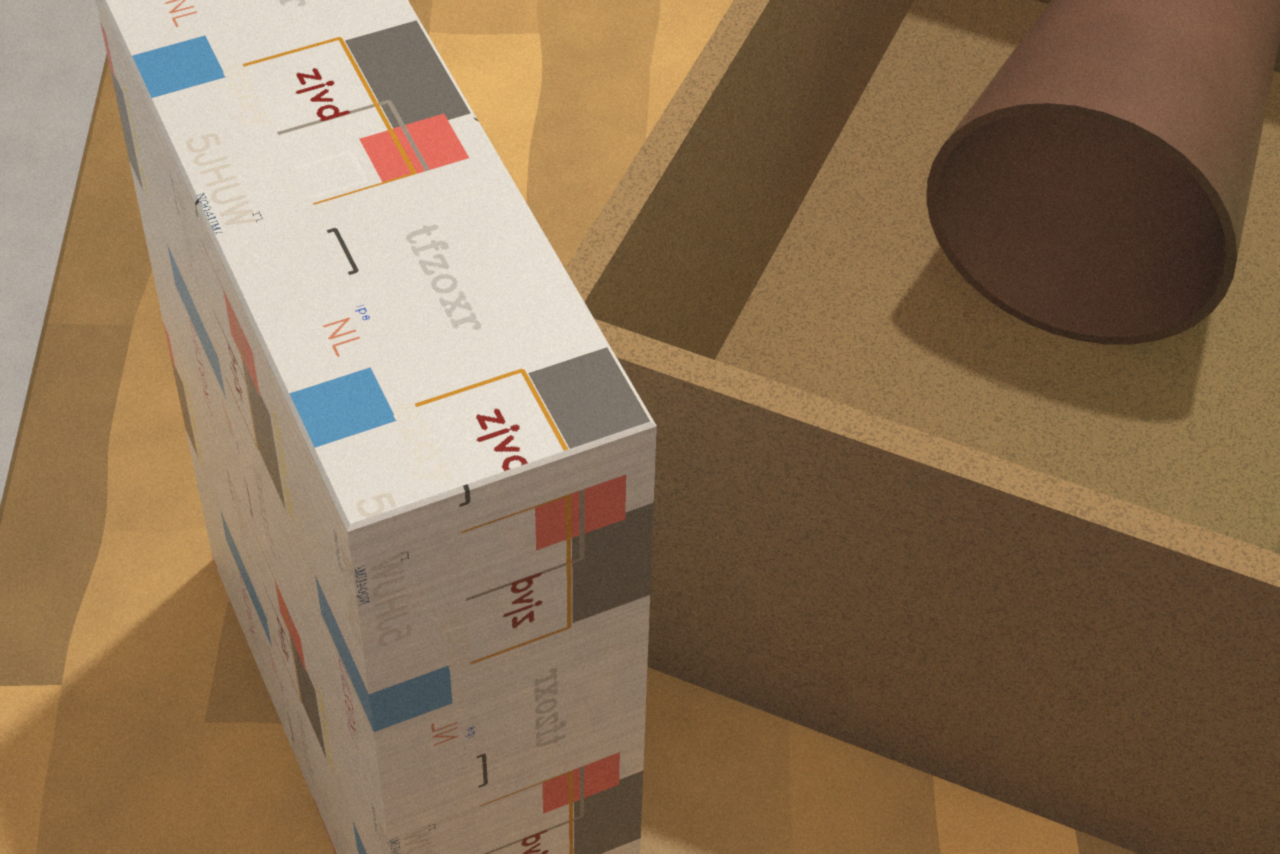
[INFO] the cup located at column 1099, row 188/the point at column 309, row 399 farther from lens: The cup located at column 1099, row 188
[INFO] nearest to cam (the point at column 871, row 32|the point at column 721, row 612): The point at column 721, row 612
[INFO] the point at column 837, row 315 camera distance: 69.4 centimeters
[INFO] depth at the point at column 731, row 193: 63.5 centimeters
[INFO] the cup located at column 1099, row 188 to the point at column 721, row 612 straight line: 21.1 centimeters
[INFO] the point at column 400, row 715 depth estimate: 44.5 centimeters
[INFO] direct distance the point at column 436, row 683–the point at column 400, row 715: 1.0 centimeters
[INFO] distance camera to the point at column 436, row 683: 44.2 centimeters
